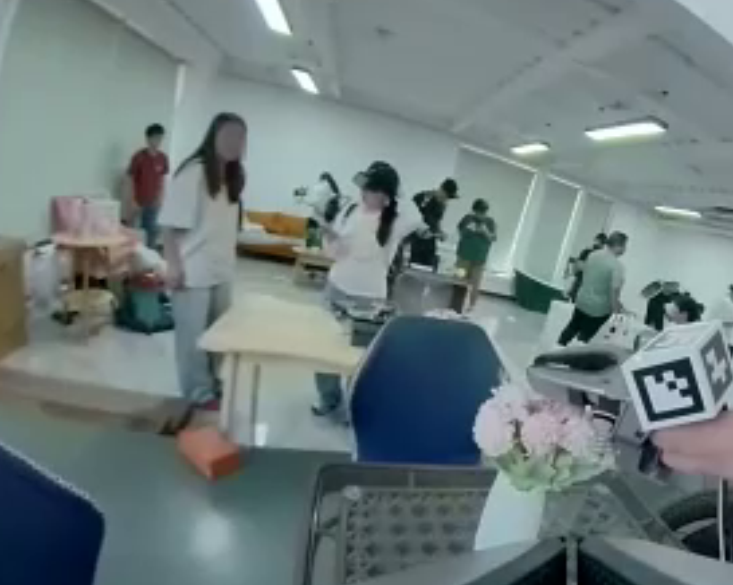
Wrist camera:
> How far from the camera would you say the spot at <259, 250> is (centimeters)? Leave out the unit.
653.4
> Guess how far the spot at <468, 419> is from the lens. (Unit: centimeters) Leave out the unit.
106.0
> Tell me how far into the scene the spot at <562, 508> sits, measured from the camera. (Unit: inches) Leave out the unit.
24.5
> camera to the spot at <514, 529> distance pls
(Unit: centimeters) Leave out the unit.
41.3
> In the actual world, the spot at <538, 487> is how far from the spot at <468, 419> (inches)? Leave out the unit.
27.2
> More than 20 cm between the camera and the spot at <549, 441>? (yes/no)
Yes.
